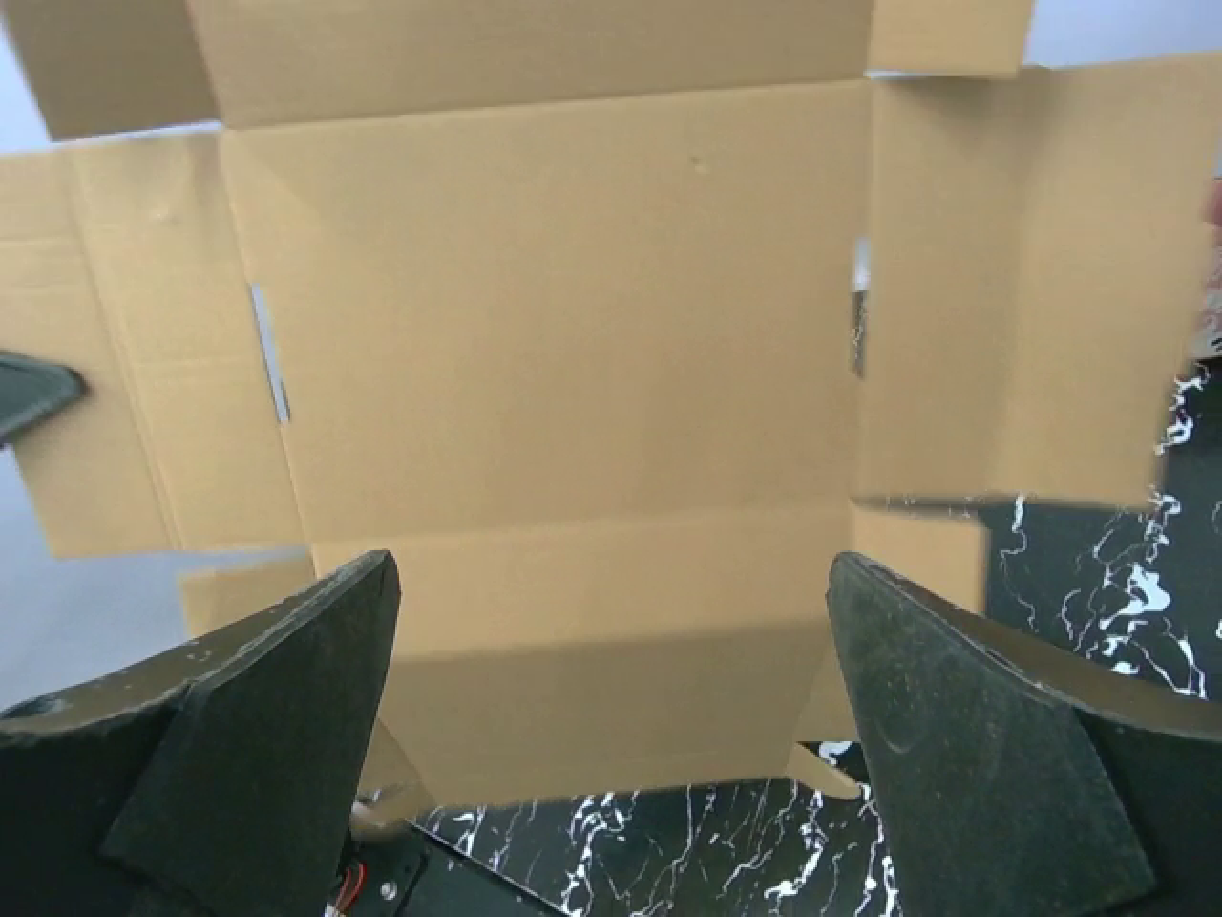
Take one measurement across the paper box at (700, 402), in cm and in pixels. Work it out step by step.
Physical size ≈ 45.9 cm
Edge pixels: (83, 402), (1161, 402)
Size in the image = 1161 − 83 = 1078 px
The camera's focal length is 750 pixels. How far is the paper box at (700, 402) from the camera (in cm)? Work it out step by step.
Distance from the camera = focal length × physical size / size in the image = 750 × 45.9 / 1078 = 31.9 cm
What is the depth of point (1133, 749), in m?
0.060
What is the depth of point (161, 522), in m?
0.343
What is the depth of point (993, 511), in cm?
60.8
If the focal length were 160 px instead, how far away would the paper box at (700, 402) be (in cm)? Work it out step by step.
Distance from the camera = focal length × physical size / size in the image = 160 × 45.9 / 1078 = 6.8 cm
